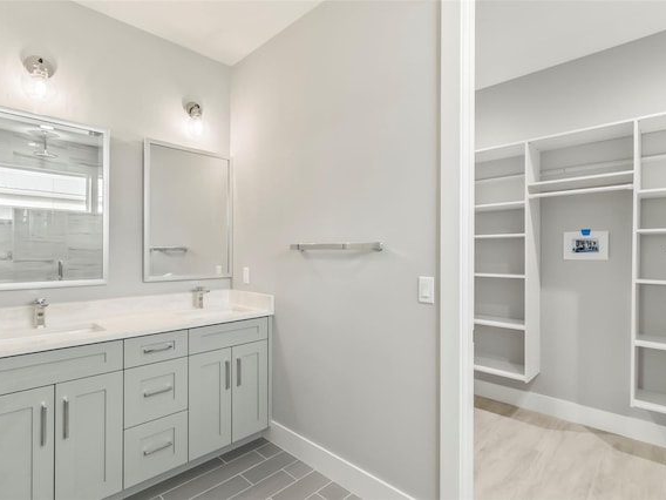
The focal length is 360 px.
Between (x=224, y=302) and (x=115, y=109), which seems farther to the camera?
(x=224, y=302)

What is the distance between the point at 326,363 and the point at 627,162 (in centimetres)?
254

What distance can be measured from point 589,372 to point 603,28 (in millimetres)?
2429

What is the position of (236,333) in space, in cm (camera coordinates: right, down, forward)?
(-61, 53, 227)

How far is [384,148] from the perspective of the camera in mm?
1843

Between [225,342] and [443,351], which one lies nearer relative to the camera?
[443,351]

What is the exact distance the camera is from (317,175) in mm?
2189

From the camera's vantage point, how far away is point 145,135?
7.96 ft

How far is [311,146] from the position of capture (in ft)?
7.28

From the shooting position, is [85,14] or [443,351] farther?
[85,14]

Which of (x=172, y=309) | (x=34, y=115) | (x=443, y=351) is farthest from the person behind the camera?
(x=172, y=309)

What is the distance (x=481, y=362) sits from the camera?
10.3 ft

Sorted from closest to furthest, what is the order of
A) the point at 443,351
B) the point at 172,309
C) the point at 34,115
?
the point at 443,351, the point at 34,115, the point at 172,309

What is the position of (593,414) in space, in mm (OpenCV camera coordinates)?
(1949, 1231, 2698)

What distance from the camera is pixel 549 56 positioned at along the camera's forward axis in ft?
9.03

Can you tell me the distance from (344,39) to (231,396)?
2.21m

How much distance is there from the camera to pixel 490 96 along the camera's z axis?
3.31m

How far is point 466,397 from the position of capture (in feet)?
5.05

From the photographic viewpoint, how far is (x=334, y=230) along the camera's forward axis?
2.09 meters

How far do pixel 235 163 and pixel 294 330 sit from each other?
1.40 m

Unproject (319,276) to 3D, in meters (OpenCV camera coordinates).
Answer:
(-0.08, 0.16, 2.18)

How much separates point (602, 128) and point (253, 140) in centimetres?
243

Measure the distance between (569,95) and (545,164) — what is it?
54 centimetres
